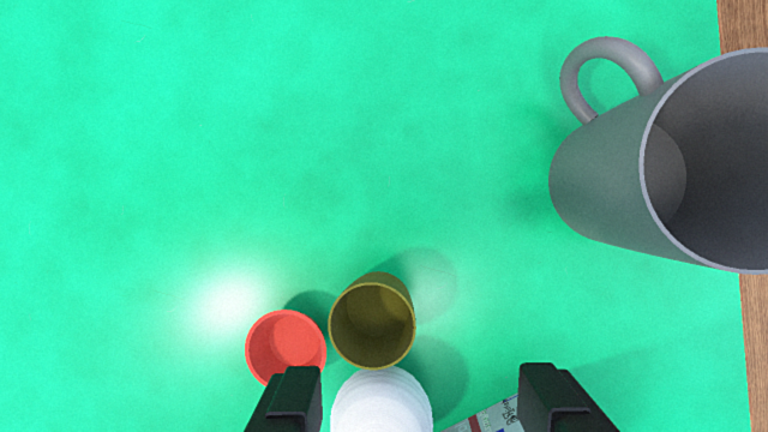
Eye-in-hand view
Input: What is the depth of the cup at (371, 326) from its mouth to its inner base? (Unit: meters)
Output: 0.044 metres
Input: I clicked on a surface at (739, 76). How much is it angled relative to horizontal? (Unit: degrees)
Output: 90°
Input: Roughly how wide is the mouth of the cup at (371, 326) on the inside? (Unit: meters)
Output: 0.051 metres
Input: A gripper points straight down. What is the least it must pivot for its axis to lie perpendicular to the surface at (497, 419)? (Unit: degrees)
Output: 90°
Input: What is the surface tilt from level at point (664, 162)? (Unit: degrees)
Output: 0°
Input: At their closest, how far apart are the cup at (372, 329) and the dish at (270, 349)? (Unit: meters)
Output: 0.013 metres
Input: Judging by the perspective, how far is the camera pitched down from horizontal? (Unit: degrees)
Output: 86°
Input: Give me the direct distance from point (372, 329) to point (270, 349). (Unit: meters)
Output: 0.078 metres
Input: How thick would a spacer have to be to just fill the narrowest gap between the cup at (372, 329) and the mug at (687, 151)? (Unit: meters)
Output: 0.117 metres
